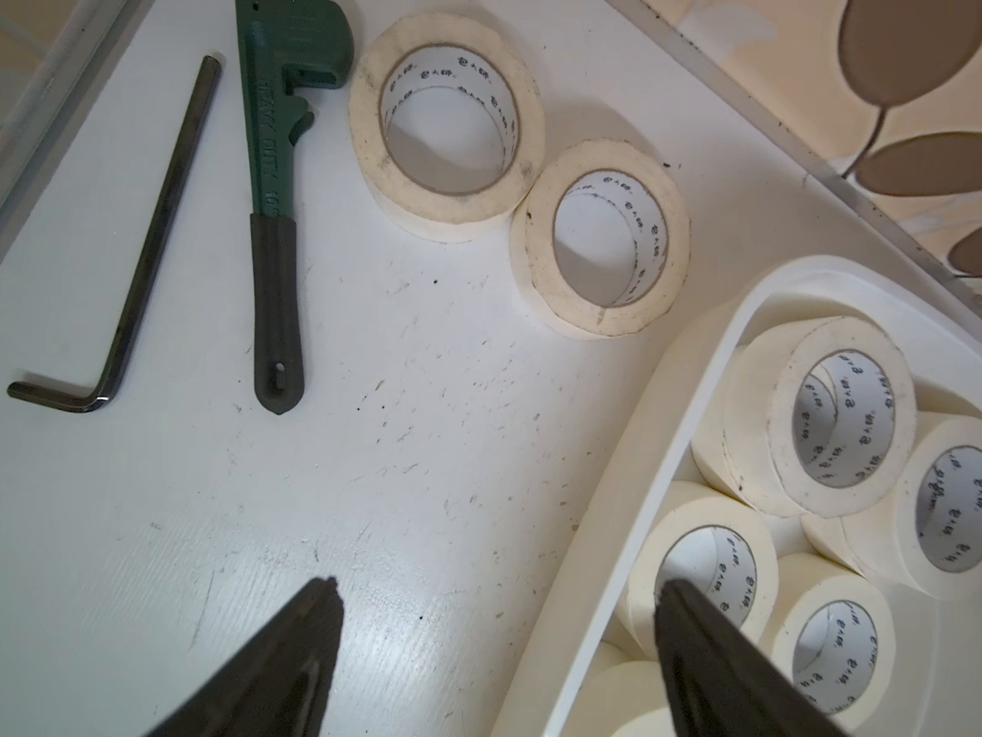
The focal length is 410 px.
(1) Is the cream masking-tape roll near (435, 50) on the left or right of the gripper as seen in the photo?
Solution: Left for the cream masking-tape roll near (435, 50).
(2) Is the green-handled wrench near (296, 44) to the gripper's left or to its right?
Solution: My answer: left.
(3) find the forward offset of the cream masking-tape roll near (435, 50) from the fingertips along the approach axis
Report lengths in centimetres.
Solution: 22.5 centimetres more.
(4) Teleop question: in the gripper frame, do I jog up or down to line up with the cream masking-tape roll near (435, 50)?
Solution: Shift up.
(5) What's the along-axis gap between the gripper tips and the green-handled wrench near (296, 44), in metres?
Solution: 0.218 metres forward.
